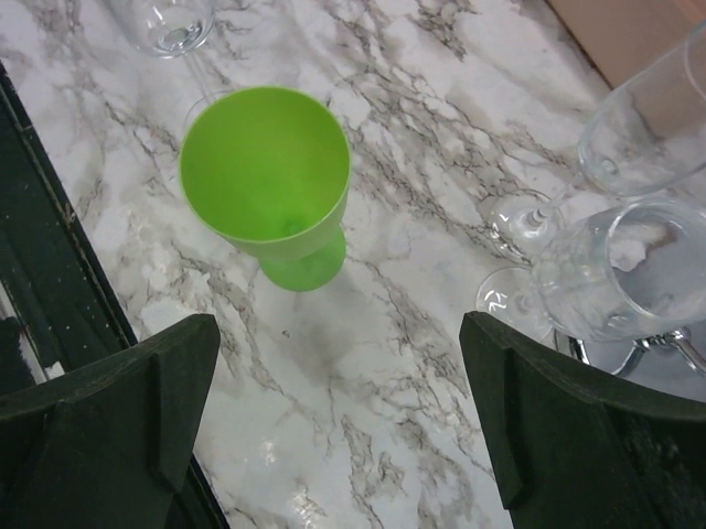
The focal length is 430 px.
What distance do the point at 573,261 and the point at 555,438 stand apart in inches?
6.11

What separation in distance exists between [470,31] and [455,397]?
1.127 feet

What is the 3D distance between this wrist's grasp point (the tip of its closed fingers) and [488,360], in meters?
0.05

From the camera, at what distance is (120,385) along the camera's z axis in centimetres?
8.9

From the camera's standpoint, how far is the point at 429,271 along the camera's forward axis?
14.49 inches

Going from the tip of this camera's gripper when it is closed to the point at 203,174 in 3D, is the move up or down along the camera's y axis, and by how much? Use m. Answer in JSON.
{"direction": "up", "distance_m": 0.067}

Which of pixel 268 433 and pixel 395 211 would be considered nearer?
pixel 268 433

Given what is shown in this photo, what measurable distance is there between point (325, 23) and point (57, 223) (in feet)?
1.01

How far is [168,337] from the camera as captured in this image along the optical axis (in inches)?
4.64

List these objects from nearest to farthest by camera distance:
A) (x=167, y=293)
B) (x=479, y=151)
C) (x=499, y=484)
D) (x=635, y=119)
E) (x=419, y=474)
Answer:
(x=499, y=484) → (x=635, y=119) → (x=419, y=474) → (x=167, y=293) → (x=479, y=151)

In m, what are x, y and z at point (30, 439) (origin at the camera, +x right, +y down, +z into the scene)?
(-0.049, 0.026, 0.065)

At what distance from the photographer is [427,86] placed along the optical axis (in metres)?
0.41

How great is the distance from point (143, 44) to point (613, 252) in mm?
436

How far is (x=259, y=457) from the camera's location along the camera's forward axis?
1.097ft

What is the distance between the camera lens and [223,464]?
33.3 cm

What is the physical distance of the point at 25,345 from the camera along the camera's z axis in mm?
346

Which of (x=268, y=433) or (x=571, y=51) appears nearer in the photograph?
(x=268, y=433)

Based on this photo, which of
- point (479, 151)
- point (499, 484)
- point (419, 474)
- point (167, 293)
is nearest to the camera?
point (499, 484)

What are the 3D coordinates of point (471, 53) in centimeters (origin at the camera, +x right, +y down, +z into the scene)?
(11.1, -20.5, 41.4)

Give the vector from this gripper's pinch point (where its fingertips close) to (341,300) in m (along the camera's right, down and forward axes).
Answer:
(-0.006, 0.008, 0.212)

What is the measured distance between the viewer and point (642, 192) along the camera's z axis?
0.23m

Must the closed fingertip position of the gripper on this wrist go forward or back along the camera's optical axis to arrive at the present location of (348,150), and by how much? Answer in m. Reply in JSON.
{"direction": "forward", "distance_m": 0.060}

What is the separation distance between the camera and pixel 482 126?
39.7cm

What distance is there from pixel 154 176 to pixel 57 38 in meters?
0.18

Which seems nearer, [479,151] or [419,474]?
[419,474]

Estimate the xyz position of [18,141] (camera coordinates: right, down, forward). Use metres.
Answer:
(-0.304, -0.113, 0.386)
